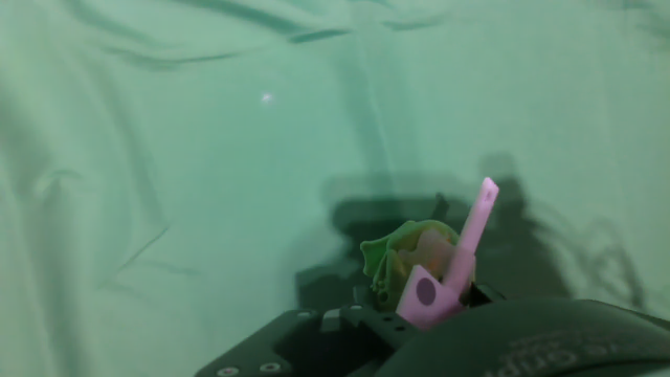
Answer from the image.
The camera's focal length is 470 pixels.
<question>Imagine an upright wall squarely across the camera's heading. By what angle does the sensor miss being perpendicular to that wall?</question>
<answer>About 8°</answer>
